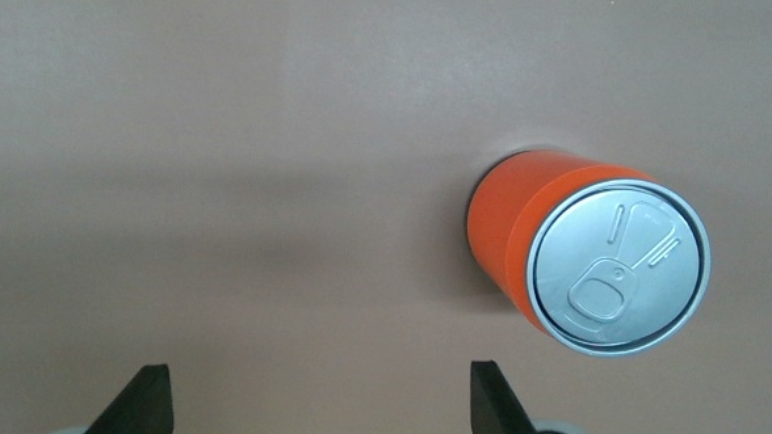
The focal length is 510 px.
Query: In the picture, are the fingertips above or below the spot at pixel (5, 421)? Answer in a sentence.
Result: The fingertips appear above the spot at pixel (5, 421) in the picture.
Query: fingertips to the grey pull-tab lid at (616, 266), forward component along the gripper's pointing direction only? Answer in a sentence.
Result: Counting only the direction the gripper points, the grey pull-tab lid at (616, 266) is ahead of the jaw tips by 27.5 centimetres.
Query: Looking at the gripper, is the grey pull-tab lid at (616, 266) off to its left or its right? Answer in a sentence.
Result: With the gripper as reference, the grey pull-tab lid at (616, 266) sits to the right.
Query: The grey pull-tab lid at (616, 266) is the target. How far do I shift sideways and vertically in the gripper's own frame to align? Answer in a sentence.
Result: It's 24.3 centimetres right and 4.4 centimetres down in the gripper's frame.
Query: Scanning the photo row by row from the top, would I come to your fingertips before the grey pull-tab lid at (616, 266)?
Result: No.
